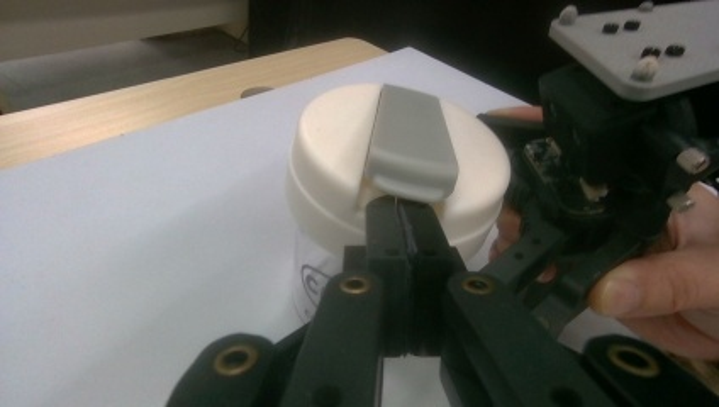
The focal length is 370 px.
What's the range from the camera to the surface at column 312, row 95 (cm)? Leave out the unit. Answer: 37.9
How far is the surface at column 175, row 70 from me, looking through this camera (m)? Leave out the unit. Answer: 1.650
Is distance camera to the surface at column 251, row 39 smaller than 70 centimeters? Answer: no
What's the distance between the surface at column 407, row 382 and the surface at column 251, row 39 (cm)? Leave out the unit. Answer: 160.4
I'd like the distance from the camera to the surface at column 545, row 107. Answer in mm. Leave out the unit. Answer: 144
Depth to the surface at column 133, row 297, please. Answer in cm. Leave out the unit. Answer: 19.0
